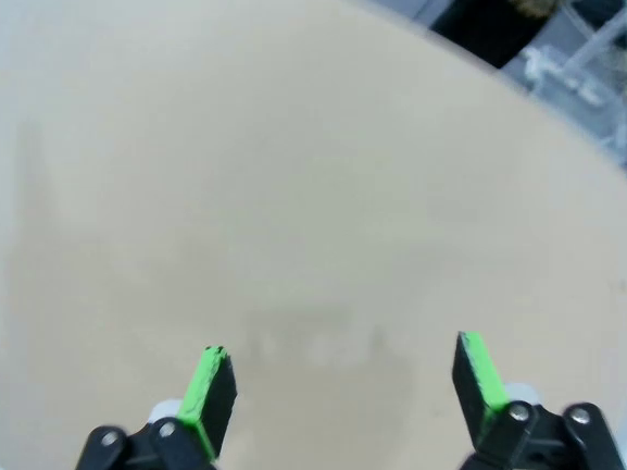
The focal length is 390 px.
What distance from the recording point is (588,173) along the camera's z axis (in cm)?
38.0

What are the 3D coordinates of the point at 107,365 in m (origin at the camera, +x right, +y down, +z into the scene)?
(-0.171, 0.107, 0.284)

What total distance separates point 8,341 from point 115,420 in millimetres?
129

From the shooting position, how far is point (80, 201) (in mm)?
306

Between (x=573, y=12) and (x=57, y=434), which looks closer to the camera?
(x=57, y=434)

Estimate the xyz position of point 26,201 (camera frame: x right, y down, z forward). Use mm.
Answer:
(-269, -31, 301)

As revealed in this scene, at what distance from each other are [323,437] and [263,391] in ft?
0.199

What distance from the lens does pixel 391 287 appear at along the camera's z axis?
1.075 ft

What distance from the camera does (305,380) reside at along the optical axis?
300mm

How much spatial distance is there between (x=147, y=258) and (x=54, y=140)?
0.161m

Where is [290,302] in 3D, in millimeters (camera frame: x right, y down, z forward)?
(-19, 55, 317)

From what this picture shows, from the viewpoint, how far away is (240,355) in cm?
29.9

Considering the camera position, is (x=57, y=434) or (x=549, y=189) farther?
(x=549, y=189)

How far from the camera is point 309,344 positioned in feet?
1.014

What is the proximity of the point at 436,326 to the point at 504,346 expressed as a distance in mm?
70

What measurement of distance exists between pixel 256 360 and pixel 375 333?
0.324ft

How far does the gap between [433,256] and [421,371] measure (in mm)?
101

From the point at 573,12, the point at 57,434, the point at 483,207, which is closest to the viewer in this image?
the point at 57,434

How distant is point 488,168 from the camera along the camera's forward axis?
365 millimetres

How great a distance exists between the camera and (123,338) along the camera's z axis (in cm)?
29.1

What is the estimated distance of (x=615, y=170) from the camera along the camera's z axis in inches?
15.19

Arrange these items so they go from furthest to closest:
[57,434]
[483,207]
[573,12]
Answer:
[573,12] → [483,207] → [57,434]

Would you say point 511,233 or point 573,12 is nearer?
point 511,233
